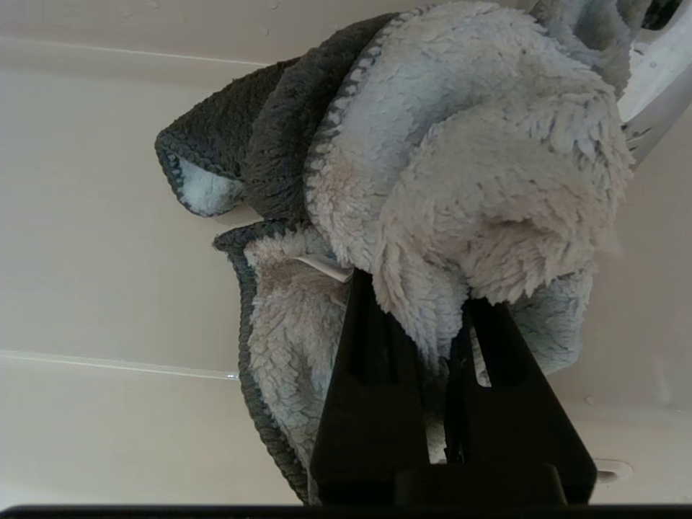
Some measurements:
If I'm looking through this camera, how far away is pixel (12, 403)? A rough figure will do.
178 mm
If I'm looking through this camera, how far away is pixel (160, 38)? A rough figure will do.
163 mm
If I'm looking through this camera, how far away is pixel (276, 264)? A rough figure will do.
127 mm
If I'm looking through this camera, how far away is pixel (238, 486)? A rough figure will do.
198 mm
